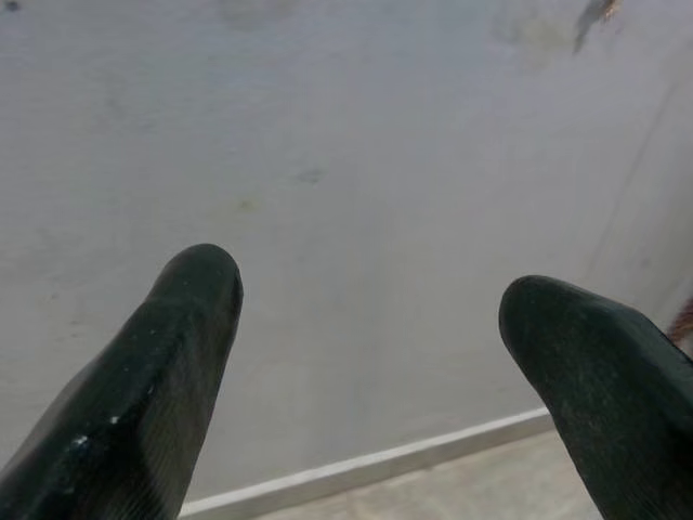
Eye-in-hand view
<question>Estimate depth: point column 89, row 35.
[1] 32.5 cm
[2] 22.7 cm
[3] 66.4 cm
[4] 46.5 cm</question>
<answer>1</answer>
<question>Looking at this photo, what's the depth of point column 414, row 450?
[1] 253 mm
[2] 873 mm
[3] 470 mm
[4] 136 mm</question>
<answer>2</answer>
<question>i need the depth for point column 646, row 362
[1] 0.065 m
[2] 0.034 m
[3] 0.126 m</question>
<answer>1</answer>
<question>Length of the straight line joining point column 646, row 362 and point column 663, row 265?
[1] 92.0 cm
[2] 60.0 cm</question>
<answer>1</answer>
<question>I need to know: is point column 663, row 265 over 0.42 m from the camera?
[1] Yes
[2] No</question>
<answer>1</answer>
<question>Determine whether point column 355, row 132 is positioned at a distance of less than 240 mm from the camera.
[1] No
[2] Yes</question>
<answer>1</answer>
